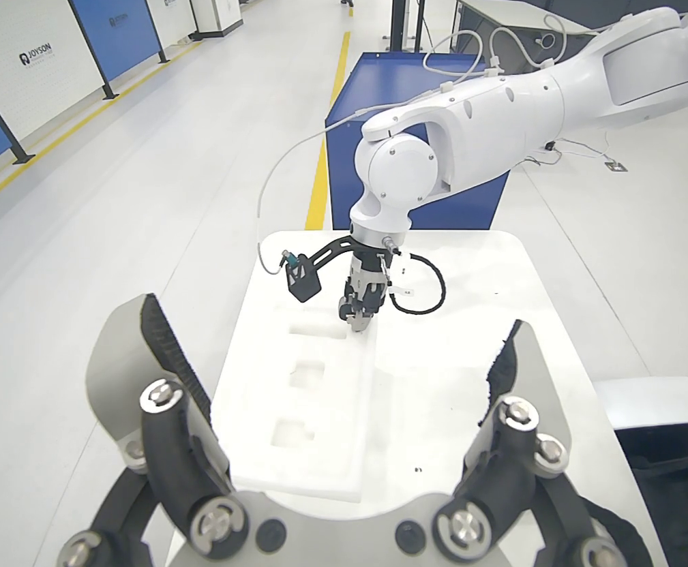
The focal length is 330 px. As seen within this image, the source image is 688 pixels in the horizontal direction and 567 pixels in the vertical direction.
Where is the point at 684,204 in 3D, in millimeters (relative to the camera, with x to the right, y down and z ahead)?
(2077, -494, 1889)

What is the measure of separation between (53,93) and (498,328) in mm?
4198

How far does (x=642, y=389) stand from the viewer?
0.75 meters

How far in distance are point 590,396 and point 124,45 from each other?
5292mm

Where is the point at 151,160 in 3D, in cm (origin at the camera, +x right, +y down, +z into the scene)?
(-143.9, -91.9, 245.1)

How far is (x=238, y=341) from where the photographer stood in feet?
1.78

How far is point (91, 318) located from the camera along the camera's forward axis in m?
1.41

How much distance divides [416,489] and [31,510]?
123.2cm

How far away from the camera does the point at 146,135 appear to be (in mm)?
2780

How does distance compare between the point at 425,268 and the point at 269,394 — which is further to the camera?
the point at 425,268

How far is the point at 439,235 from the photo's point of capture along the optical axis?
776mm

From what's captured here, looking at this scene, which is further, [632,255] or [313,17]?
[313,17]

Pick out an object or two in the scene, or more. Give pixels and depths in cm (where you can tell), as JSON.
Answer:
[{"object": "thin black looped cable", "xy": [443, 287]}, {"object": "white hall partition panel", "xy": [37, 58], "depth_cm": 271.5}, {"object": "blue partition panel", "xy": [123, 19], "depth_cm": 371.4}]

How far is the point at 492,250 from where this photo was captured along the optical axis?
0.73 meters

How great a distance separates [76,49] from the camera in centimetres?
310.6

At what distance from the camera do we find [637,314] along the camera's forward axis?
1.34 m

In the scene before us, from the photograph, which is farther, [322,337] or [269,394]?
[322,337]

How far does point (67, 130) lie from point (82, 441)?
129.69 inches
